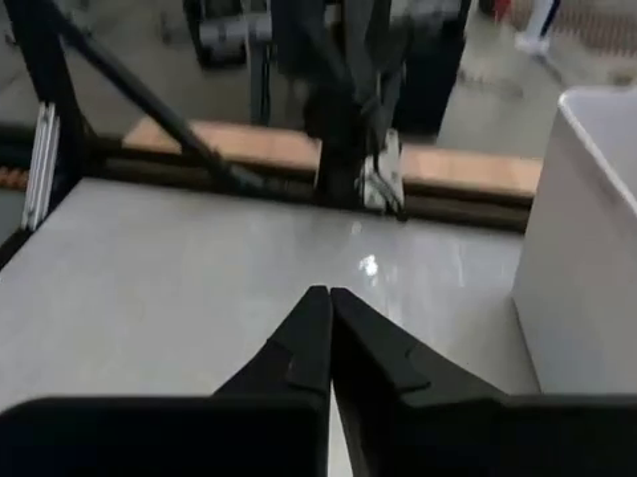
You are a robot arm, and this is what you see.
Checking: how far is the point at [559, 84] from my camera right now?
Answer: Roughly 296.6 centimeters from the viewpoint.
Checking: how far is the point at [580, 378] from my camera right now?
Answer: Roughly 32.6 centimeters from the viewpoint.
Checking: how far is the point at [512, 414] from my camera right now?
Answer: Roughly 3.5 centimeters from the viewpoint.
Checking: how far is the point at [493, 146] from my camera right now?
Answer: Roughly 228.7 centimeters from the viewpoint.
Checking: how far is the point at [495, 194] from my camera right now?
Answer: Roughly 59.4 centimeters from the viewpoint.
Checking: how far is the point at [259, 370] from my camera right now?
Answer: Roughly 6.4 centimeters from the viewpoint.
